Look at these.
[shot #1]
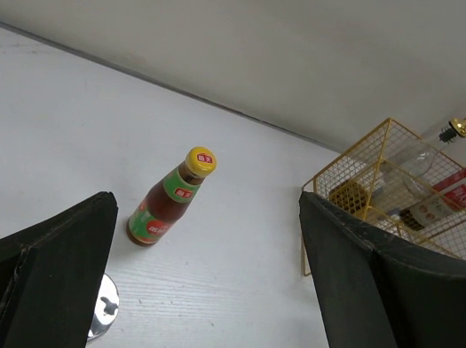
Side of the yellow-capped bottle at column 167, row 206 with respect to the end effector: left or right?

left

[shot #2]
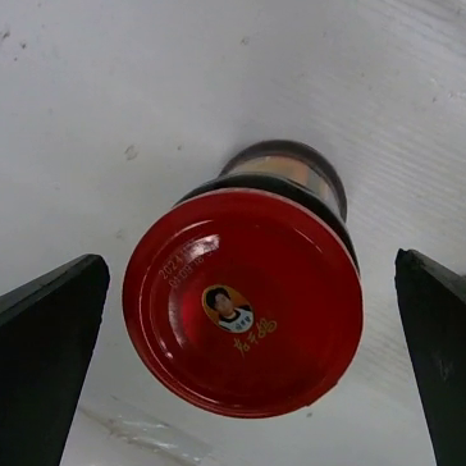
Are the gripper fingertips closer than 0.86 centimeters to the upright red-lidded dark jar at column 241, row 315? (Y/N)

N.

